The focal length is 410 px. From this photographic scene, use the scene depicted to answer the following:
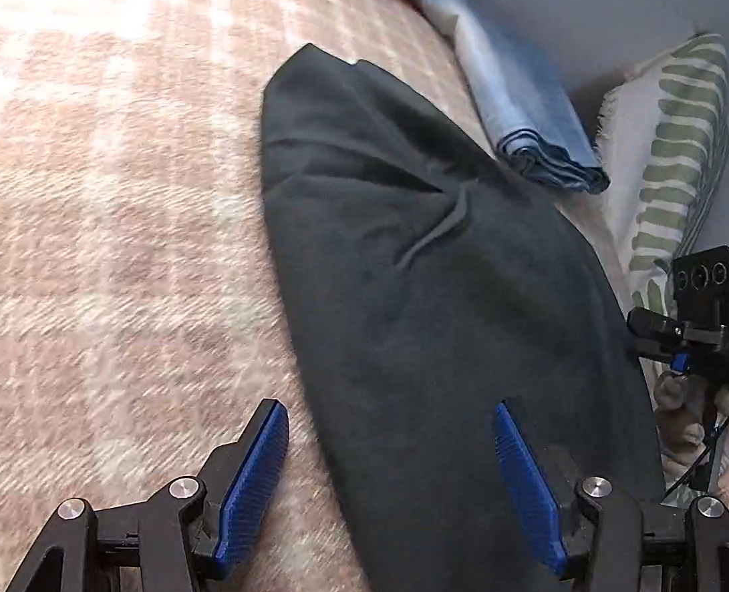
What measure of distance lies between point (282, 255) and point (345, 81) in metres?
0.092

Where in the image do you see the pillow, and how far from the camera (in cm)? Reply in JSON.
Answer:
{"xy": [673, 157], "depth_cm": 55.4}

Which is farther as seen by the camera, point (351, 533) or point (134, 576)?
point (351, 533)

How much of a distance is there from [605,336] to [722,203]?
118.7 cm

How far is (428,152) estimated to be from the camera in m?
0.189

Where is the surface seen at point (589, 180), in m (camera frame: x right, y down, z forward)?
(0.268, -0.140, 0.427)

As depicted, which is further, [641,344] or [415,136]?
[641,344]

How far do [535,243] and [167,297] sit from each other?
186 mm

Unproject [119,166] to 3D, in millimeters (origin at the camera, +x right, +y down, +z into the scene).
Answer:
(-81, -42, 113)

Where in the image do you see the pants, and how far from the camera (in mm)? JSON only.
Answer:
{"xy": [438, 284], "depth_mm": 165}

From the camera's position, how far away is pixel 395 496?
121 millimetres

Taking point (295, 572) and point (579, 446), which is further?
point (579, 446)

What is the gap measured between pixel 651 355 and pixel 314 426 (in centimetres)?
25.5

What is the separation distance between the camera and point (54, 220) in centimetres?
9.4

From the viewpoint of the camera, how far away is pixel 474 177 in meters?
0.205

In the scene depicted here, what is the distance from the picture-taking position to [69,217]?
9.7cm

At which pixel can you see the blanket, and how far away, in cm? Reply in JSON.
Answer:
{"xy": [51, 177], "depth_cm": 9.5}

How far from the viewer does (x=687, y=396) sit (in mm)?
246

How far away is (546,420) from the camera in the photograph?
0.177 meters

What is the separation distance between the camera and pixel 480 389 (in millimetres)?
159
